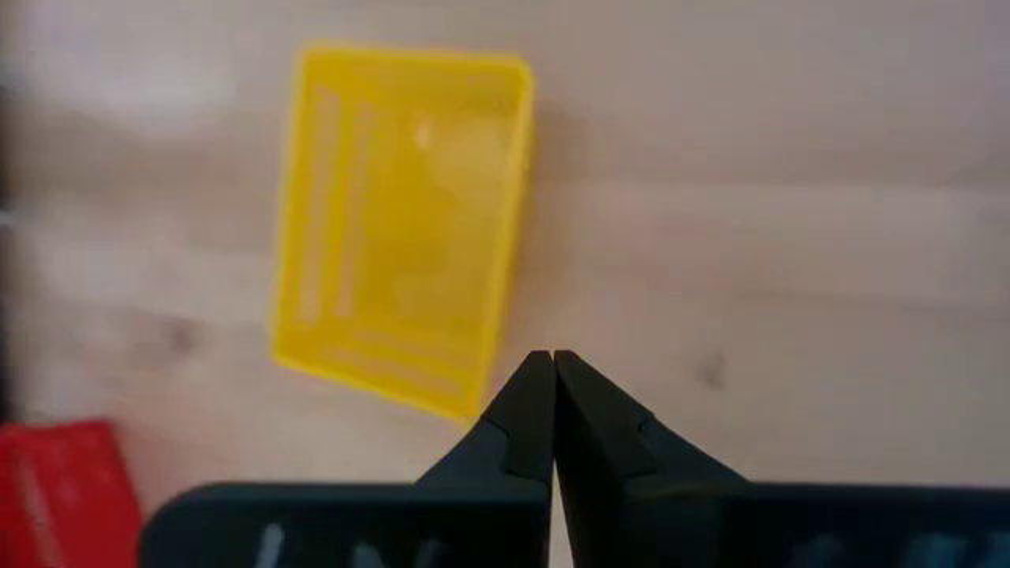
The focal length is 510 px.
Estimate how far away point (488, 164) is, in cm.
26.9
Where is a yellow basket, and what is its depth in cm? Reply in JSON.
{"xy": [407, 152], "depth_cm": 28.4}
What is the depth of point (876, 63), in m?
0.207
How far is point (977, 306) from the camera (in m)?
0.208
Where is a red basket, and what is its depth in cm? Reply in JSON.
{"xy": [68, 502], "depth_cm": 39.1}
